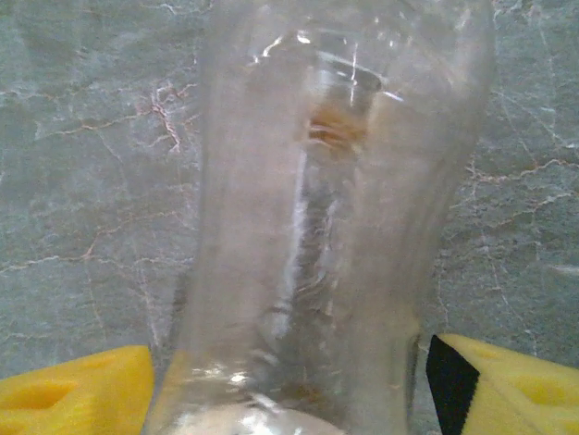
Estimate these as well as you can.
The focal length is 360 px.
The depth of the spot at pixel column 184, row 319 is 121 millimeters.
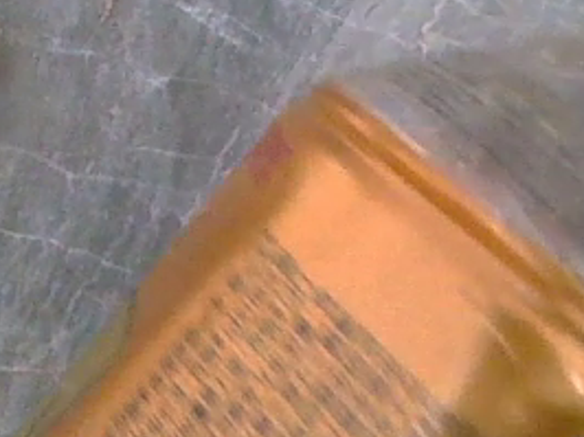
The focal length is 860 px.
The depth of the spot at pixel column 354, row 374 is 68 millimeters.
